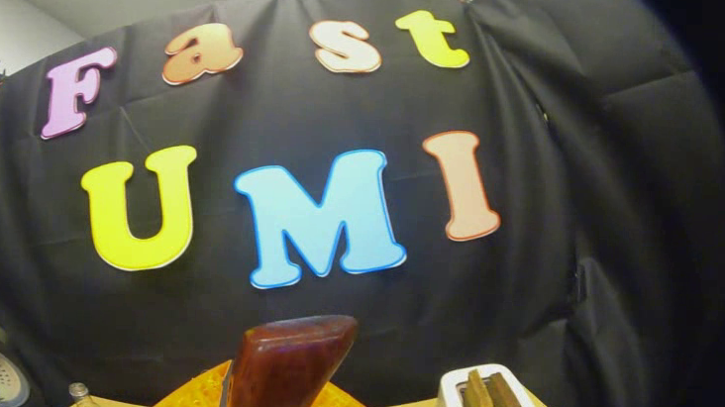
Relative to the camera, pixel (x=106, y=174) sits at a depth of 572 mm.
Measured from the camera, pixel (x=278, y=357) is 65 mm away.
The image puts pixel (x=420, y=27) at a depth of 879 mm.
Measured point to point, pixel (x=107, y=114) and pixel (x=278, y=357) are 898 mm apart.
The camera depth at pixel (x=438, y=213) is 751 mm.
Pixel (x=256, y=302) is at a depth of 621 mm.
